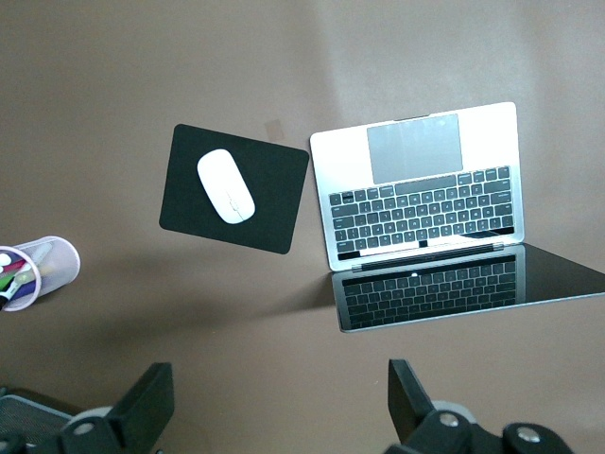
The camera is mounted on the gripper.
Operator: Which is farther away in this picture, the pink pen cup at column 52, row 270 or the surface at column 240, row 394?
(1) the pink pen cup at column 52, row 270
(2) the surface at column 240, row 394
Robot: 2
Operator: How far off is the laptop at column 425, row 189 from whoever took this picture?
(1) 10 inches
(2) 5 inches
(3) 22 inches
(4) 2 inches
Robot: 3
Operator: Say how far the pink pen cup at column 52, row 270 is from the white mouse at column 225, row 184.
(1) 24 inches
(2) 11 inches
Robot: 2
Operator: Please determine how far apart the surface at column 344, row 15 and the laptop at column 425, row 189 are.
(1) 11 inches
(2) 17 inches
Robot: 1
